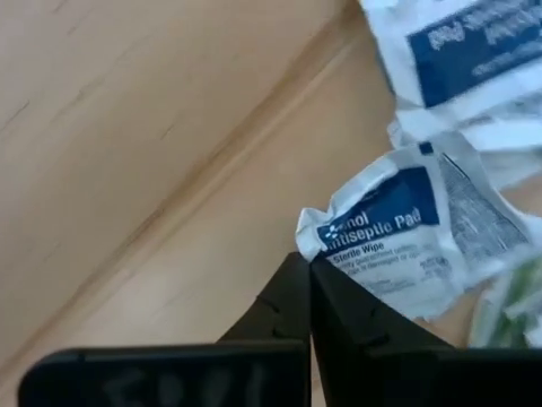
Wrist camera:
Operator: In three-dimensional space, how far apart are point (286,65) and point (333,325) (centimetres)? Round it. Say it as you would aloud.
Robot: six centimetres
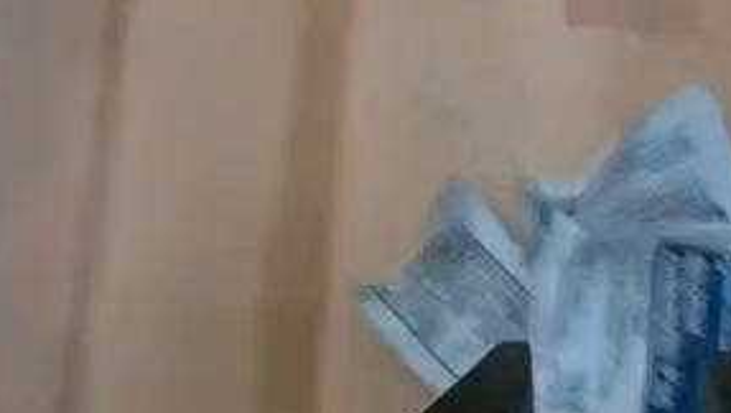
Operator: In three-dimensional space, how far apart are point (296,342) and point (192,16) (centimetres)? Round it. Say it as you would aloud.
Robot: seven centimetres
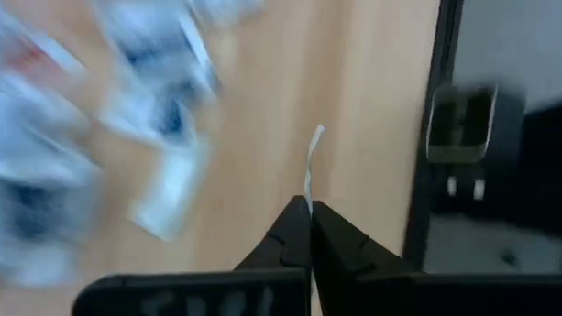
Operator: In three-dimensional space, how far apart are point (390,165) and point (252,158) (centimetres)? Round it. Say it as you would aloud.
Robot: ten centimetres
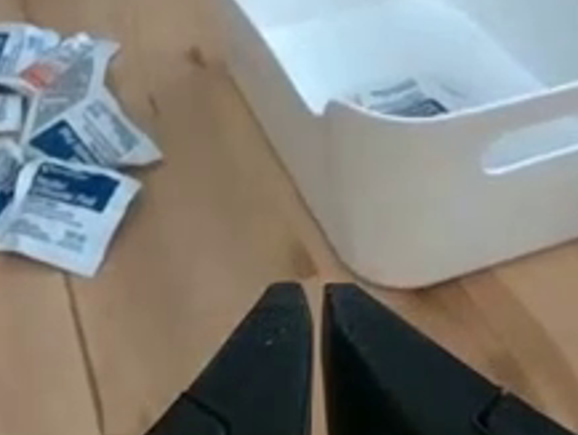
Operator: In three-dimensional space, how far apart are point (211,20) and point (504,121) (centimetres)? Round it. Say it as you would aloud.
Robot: twenty-three centimetres
